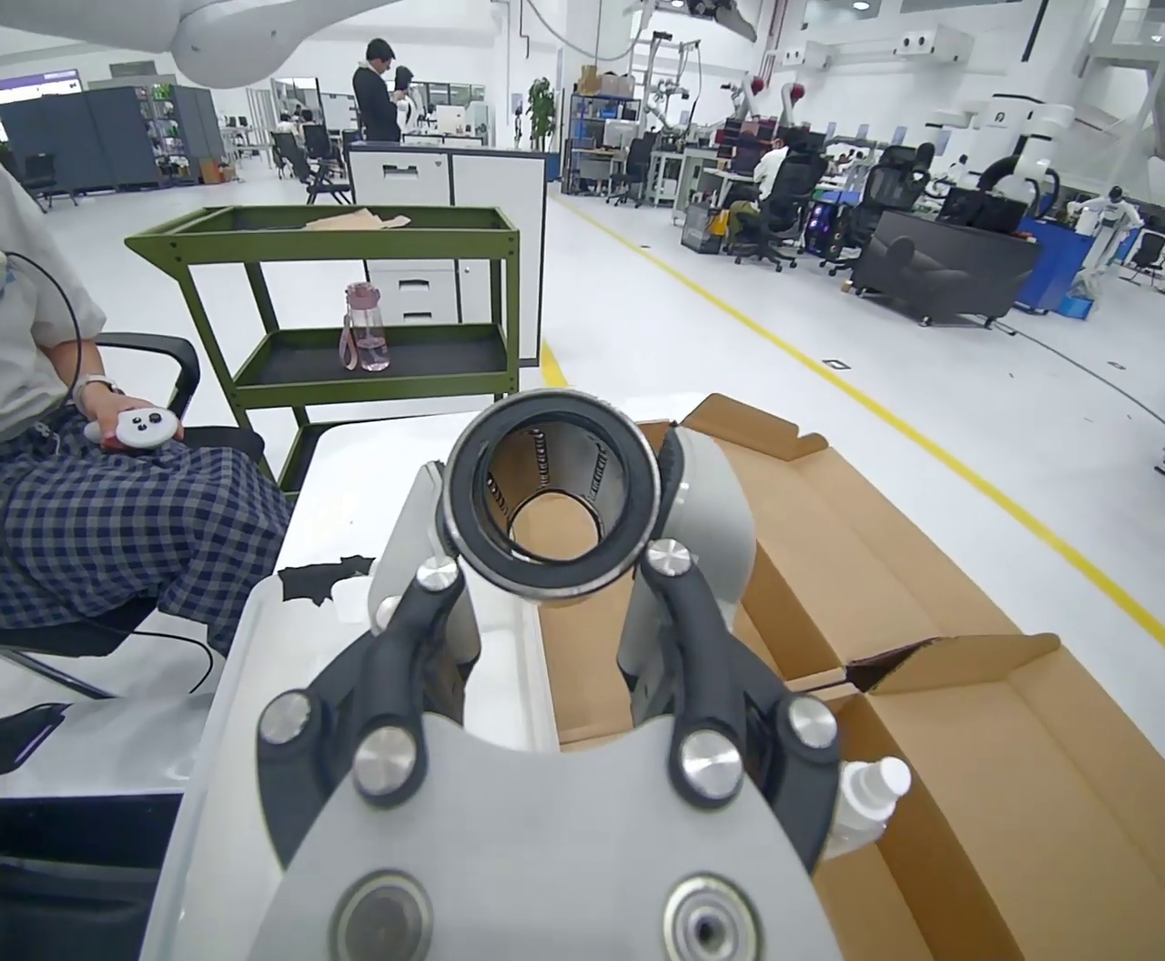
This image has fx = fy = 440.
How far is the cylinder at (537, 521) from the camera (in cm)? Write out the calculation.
Physical size ≈ 5.2 cm
Endpoints: (507, 590), (594, 397)
Size in pixels = √((594 − 507)² + (590 − 397)²) = 212 px
Depth = focal length × physical size / size in pixels = 440 × 5.2 / 212 = 10.8 cm
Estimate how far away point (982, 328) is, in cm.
316.9
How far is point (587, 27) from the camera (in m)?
5.115
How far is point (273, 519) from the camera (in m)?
0.541
